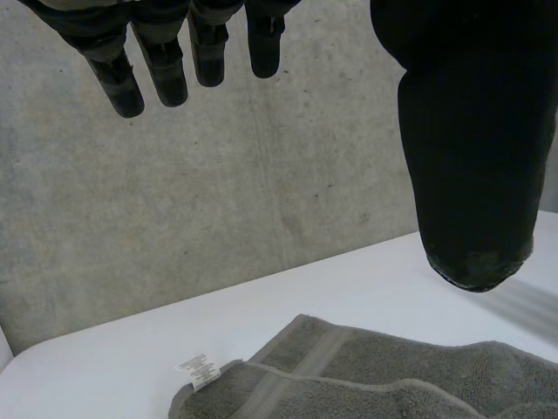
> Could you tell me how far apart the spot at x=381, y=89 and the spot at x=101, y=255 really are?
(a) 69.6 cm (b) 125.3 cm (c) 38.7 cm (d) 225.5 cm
(a) 69.6 cm
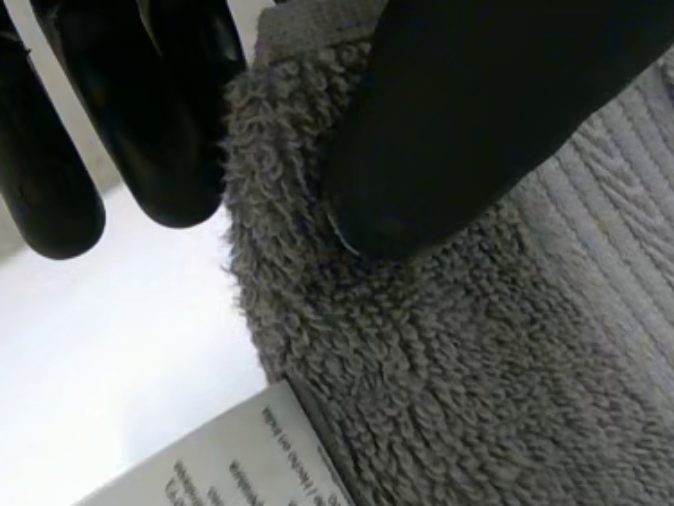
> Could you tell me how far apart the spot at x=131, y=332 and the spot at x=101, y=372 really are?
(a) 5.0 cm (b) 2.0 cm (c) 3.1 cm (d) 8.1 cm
(c) 3.1 cm
